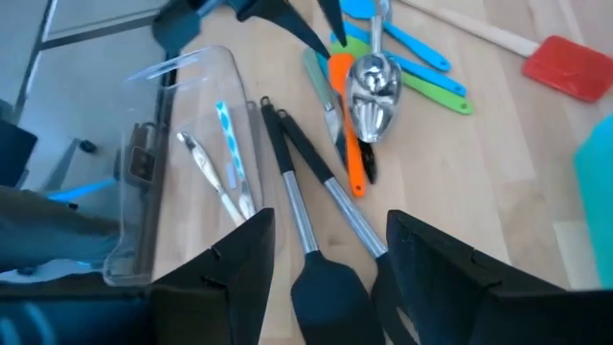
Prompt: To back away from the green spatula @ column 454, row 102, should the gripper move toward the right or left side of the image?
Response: left

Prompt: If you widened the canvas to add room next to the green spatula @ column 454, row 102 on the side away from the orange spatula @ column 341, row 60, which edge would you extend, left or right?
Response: right

